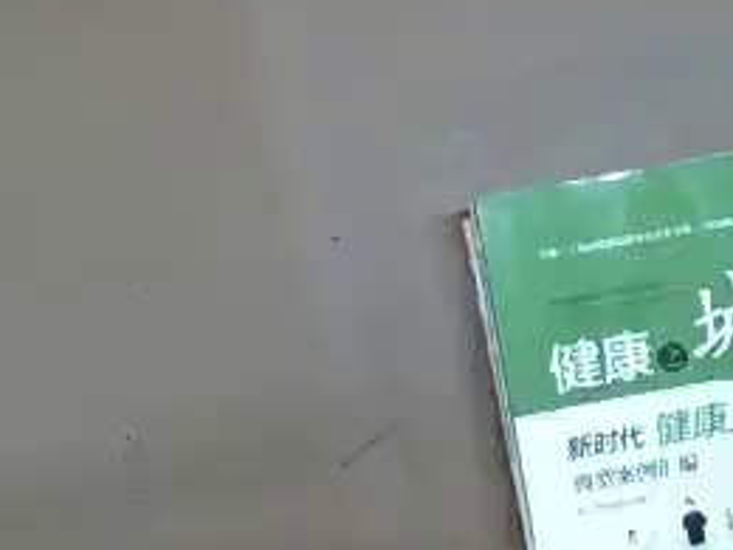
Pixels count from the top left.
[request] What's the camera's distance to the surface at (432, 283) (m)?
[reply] 0.592 meters.
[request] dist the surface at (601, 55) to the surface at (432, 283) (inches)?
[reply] 6.0 inches.
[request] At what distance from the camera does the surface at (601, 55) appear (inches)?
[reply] 23.3 inches.
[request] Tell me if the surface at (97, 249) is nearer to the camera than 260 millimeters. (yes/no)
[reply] No.
